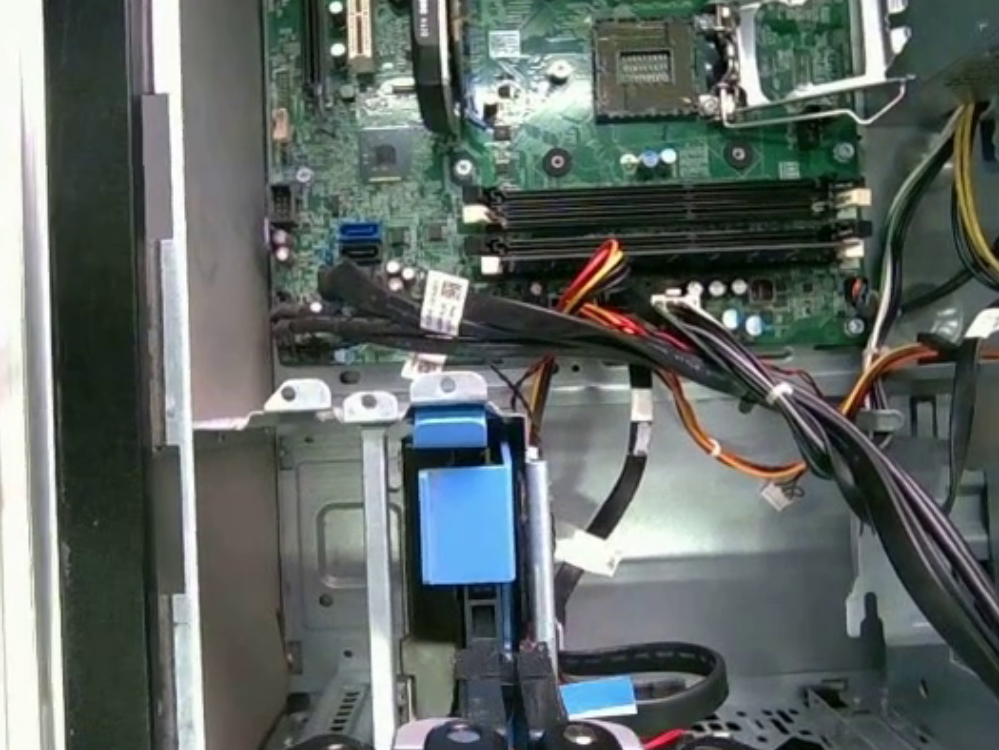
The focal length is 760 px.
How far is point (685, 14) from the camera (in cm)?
30.8
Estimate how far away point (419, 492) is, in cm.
17.0
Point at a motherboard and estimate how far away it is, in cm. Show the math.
Pixel: (493, 101)
Endpoints: (269, 134), (857, 134)
Apparent size = 857 - 269 = 588 px
True size ≈ 24.0 cm
Depth = focal length * true size / apparent size = 760 * 24.0 / 588 = 31.0 cm
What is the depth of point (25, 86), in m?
0.334
